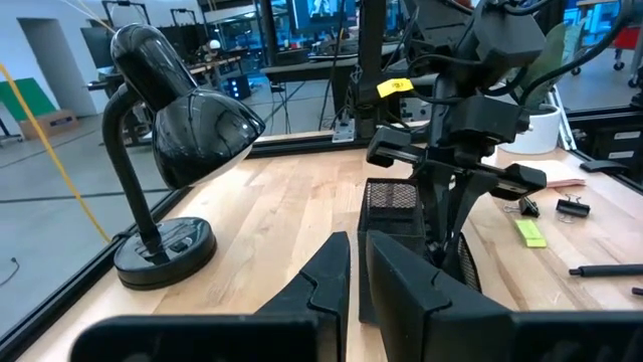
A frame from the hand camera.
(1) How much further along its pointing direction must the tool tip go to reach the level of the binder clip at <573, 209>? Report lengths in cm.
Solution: 28.1 cm
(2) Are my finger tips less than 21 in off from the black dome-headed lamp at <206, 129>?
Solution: yes
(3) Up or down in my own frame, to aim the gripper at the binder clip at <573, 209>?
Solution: down
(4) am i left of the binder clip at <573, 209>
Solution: yes
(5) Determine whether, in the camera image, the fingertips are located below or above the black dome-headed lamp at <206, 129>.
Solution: below
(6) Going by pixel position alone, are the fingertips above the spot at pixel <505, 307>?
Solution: yes
